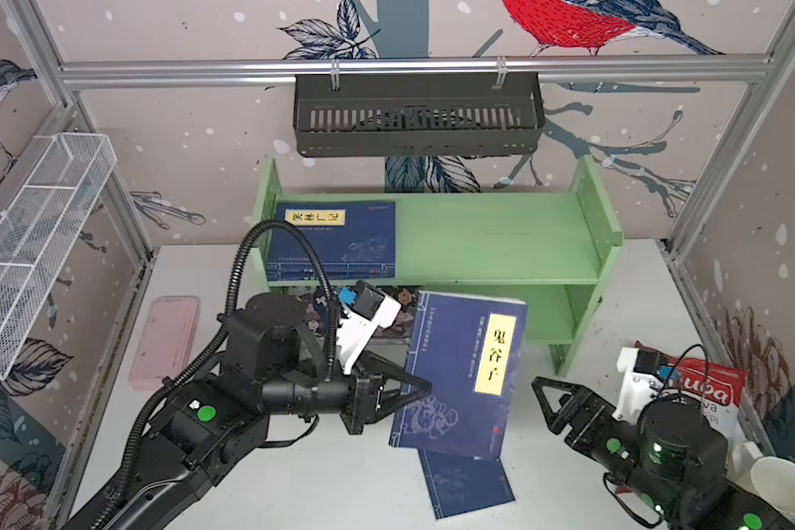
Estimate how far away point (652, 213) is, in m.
1.200
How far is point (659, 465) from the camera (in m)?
0.545
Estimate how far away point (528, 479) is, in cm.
88.7
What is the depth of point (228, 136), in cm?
106.3
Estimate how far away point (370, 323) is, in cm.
57.3
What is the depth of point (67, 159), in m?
0.938
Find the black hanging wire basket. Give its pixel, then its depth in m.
(338, 115), 0.949 m
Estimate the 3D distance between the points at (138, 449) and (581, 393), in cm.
46.5
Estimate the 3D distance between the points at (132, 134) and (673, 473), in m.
1.032
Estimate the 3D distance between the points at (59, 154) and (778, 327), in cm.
125.1
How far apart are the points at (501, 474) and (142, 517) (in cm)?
59.8
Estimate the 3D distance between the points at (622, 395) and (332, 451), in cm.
48.0
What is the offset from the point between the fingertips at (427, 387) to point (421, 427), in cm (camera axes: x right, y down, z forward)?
-0.6, 4.6, 0.5
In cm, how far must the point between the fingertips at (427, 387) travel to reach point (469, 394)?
4.9
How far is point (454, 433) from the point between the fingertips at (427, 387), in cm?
6.4
